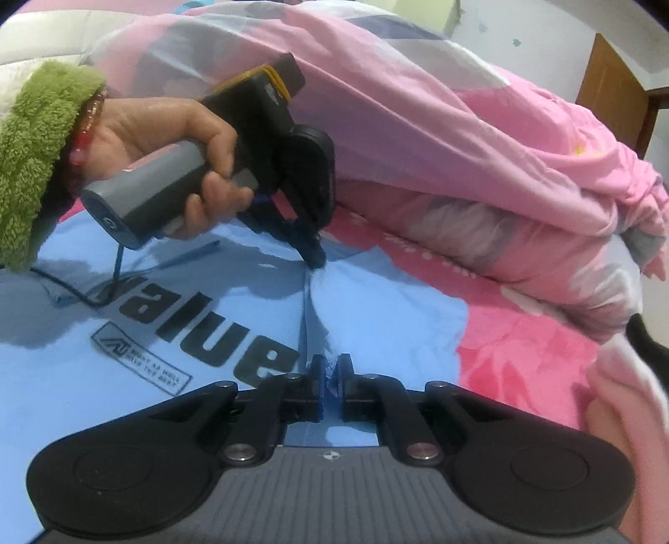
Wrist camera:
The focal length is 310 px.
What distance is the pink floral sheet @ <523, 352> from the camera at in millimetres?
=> 299
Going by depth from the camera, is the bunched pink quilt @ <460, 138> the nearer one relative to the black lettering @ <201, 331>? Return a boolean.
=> false
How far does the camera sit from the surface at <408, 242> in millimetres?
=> 421
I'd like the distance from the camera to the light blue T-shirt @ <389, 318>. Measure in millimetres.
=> 254
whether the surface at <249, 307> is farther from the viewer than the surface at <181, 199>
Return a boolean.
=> true
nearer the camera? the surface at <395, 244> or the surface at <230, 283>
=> surface at <230, 283>
